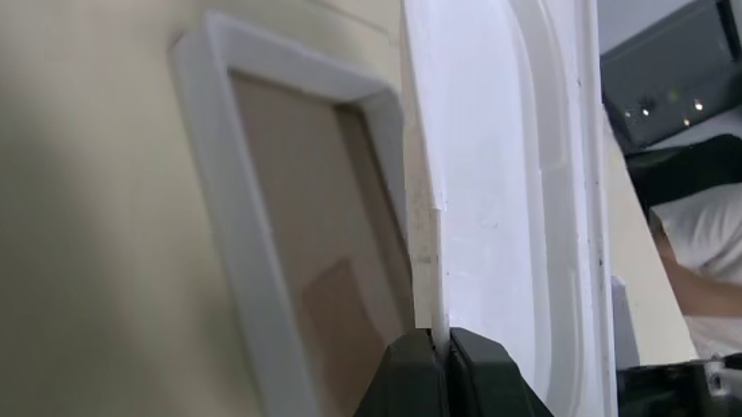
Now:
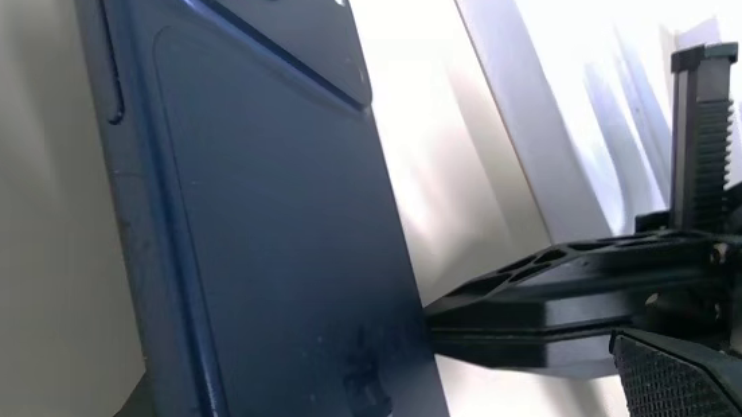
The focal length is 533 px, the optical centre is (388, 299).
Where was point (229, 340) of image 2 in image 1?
out of view
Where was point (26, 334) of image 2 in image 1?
out of view
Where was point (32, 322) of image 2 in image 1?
out of view
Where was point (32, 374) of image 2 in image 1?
out of view
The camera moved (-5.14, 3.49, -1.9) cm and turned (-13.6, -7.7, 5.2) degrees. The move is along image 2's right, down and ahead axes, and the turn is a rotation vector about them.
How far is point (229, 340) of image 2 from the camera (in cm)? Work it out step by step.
Match in image 1: out of view, so can't triangulate
Depth ≈ 6.5 cm
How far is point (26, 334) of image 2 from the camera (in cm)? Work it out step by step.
Match in image 1: out of view, so can't triangulate
Depth ≈ 8.0 cm
